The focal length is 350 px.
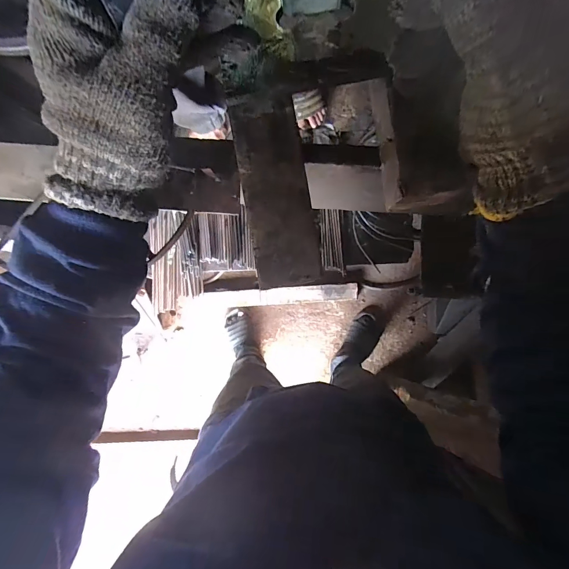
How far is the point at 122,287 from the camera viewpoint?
254mm

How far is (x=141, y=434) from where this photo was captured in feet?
4.263

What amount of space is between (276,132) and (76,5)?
133mm

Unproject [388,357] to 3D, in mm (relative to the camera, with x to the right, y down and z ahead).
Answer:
(360, 253, 1230)

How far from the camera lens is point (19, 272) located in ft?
0.718

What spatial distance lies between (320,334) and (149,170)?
1.084 meters

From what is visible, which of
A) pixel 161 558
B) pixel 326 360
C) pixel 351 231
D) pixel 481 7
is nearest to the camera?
pixel 481 7

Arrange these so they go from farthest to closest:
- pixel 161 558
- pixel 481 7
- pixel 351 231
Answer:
pixel 351 231, pixel 161 558, pixel 481 7

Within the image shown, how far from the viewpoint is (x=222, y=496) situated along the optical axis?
0.924 feet

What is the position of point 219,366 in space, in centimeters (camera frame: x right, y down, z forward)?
(-24.7, 31.0, 133.8)

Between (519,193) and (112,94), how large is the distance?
0.238 metres

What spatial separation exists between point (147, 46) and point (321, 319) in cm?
111.8

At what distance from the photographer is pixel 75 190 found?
0.686ft

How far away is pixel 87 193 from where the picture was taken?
0.689 feet

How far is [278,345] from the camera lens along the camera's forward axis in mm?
1254

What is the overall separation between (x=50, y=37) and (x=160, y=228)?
71.4cm

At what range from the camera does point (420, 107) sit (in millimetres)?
236

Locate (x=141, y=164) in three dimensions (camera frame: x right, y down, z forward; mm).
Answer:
(-84, -71, 208)

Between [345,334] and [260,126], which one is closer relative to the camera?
[260,126]

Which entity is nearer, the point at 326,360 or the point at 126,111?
the point at 126,111

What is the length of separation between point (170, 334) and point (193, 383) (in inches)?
8.11

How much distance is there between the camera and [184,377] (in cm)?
132.8

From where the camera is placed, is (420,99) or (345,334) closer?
(420,99)
